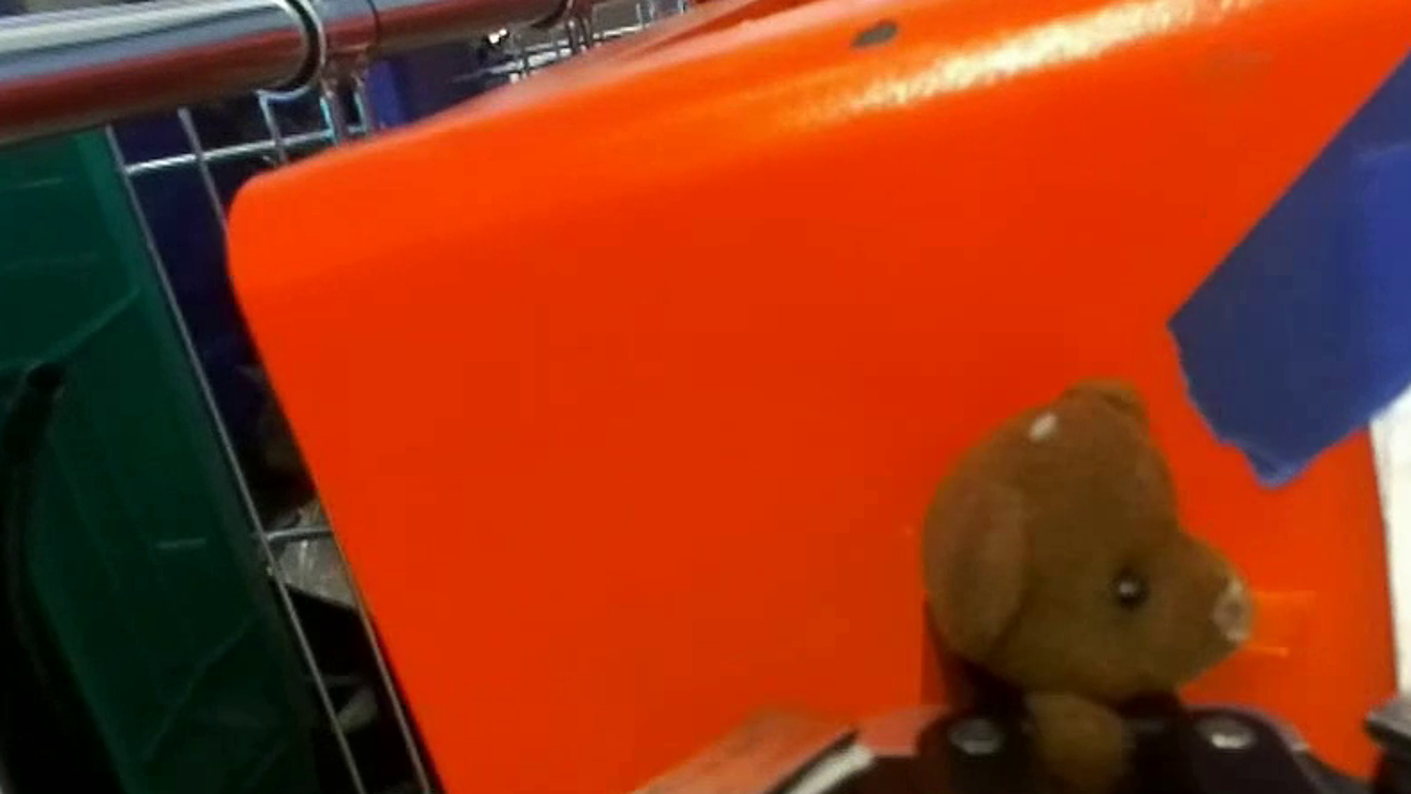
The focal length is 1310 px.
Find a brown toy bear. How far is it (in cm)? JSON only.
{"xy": [1088, 603], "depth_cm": 13.7}
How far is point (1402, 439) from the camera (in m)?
0.164
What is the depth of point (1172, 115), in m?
0.155
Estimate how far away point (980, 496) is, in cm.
14.0
